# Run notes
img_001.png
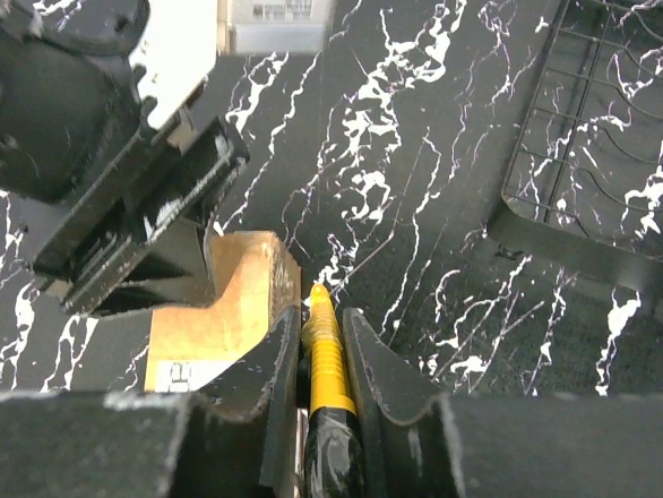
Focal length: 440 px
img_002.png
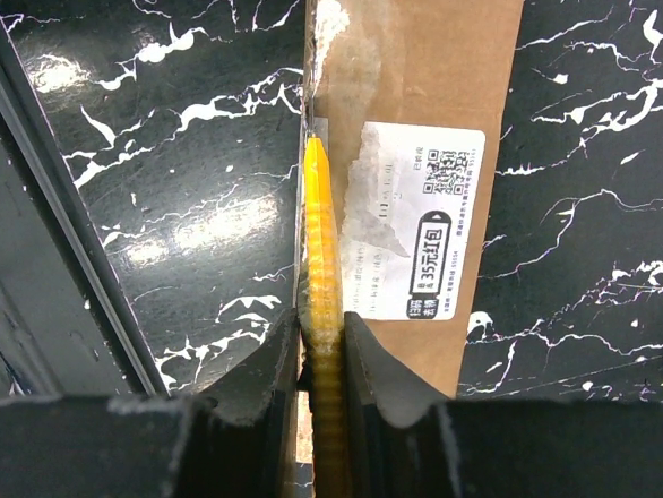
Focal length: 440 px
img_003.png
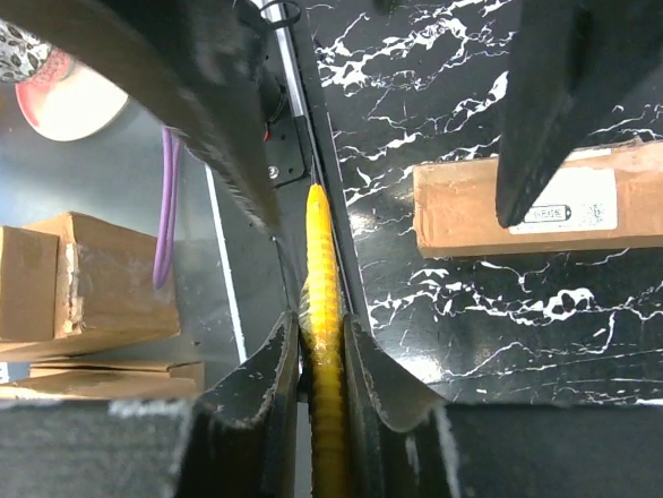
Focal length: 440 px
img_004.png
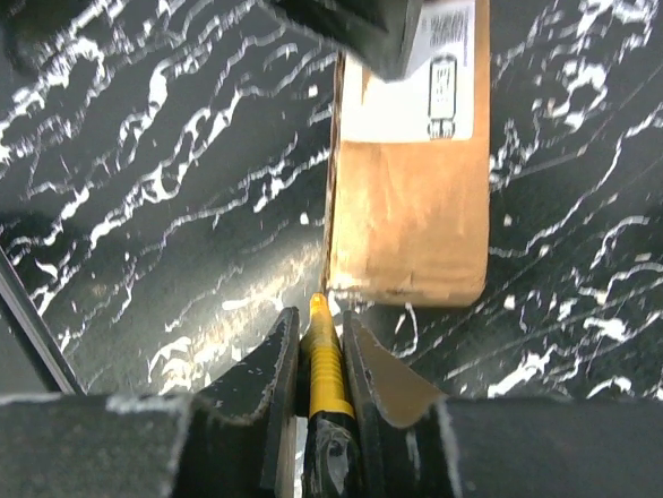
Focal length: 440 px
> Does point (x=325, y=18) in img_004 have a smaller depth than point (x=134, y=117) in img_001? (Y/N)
N.
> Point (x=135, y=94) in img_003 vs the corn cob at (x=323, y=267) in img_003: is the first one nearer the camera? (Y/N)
Y.
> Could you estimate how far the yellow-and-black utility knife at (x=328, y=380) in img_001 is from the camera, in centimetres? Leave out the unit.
10.4
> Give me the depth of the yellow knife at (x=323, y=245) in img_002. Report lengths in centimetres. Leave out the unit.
12.6
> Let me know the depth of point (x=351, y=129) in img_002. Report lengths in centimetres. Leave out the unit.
15.6
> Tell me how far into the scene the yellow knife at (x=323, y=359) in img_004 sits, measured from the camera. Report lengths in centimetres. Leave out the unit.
11.4
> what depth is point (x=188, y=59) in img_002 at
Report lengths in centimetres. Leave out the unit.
21.8
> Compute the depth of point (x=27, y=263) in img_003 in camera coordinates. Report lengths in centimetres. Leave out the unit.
36.0
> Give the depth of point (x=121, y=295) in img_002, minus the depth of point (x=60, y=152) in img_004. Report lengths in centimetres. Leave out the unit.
-9.2
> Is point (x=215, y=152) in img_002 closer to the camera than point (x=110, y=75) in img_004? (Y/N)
Y.
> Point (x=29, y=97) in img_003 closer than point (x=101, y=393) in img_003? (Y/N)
N.
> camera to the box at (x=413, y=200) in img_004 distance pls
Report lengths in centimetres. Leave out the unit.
20.7
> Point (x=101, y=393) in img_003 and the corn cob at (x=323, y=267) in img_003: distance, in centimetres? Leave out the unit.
28.4
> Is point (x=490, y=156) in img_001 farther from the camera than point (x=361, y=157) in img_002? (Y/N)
Y.
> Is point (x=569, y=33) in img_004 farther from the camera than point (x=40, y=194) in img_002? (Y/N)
Y.
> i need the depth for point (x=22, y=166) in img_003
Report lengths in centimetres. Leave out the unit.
60.3
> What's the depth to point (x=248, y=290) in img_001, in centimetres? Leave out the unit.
24.9
